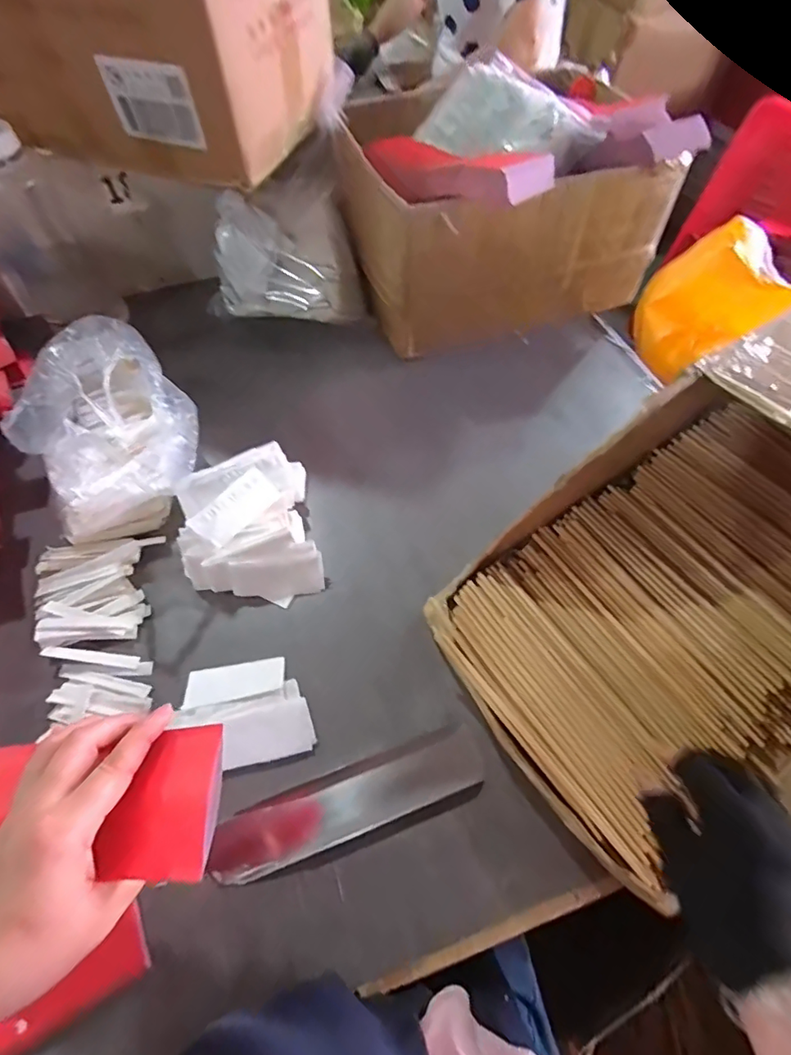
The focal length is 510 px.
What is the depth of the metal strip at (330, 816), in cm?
45.1
